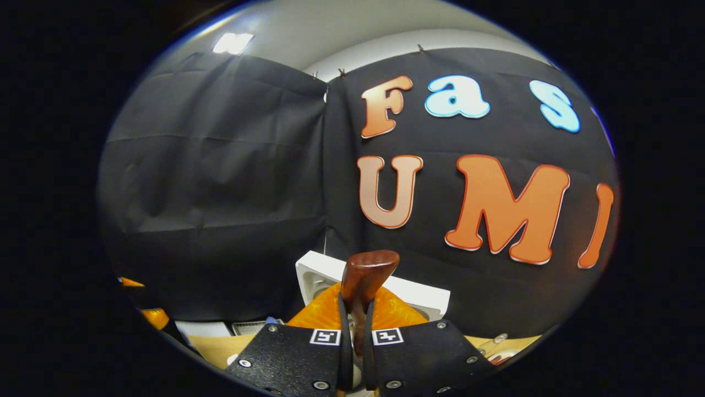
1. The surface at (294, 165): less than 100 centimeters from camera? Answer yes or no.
yes
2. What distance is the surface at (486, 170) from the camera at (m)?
Close to 0.378 meters.
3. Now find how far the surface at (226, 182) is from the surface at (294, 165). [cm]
Around 34.9 centimeters, point to point.
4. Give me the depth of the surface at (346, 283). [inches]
Somewhere near 3.8 inches.
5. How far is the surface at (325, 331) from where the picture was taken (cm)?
I'd estimate 6.3 centimeters.
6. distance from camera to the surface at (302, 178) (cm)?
I'd estimate 84.6 centimeters.
